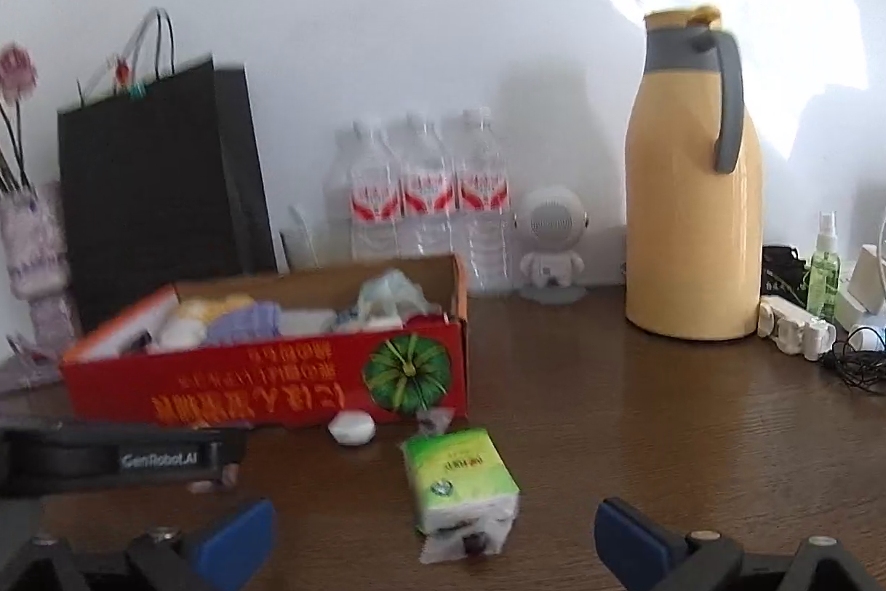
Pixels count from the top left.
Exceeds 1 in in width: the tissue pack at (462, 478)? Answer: Yes
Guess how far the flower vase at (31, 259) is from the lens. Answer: I'd say 55.8 cm.
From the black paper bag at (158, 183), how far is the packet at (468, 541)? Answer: I'd say 52.8 cm.
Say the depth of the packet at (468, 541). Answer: I'd say 25.0 cm.
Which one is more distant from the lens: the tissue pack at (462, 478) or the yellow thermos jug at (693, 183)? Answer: The yellow thermos jug sits farther back.
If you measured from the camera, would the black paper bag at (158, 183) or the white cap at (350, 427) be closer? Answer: The white cap is the nearer one.
